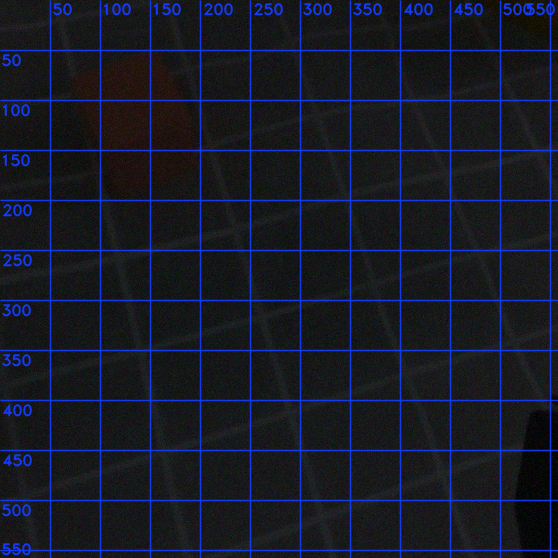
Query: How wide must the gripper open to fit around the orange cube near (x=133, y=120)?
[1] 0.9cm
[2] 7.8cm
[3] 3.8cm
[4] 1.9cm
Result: 3
